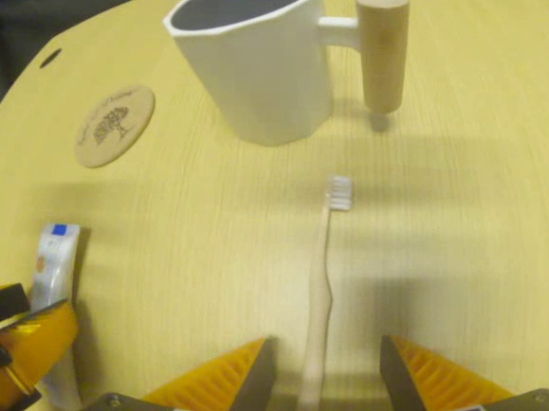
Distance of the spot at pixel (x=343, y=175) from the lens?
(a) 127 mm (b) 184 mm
(b)
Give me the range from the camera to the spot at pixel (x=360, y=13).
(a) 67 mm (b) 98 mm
(b)
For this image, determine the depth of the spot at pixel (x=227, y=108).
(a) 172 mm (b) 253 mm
(a)
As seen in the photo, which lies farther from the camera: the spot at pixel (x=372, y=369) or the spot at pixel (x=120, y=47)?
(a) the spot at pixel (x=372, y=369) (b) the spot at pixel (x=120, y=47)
(b)
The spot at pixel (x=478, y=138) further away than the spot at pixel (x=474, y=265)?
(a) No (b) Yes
(b)
